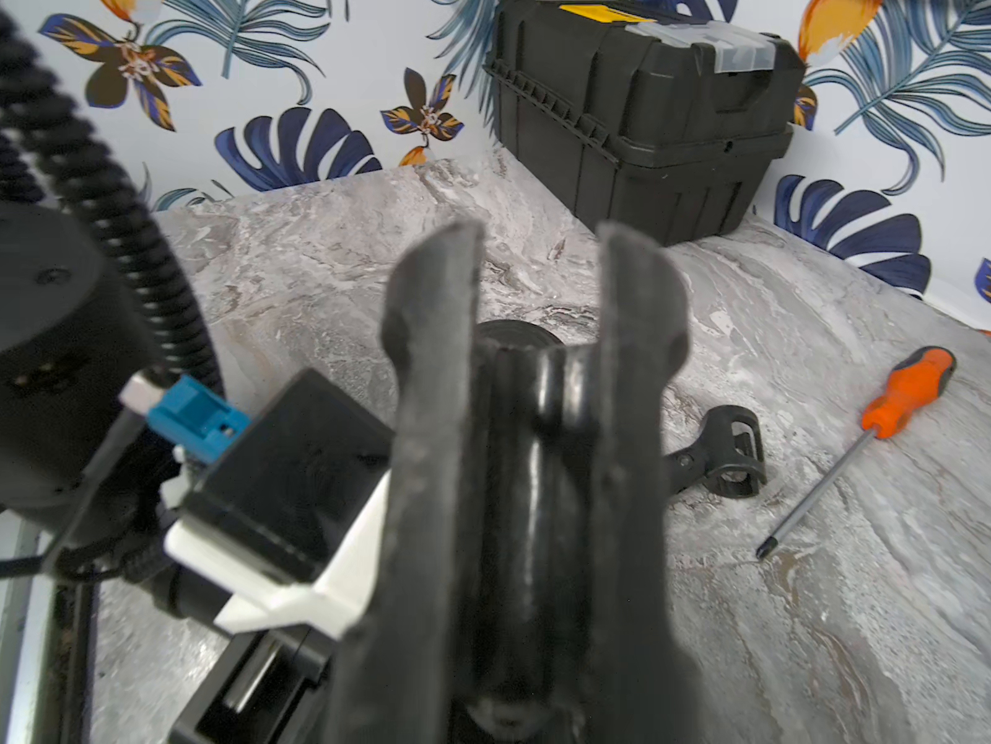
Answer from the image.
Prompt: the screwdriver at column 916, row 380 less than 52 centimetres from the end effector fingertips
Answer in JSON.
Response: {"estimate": true}

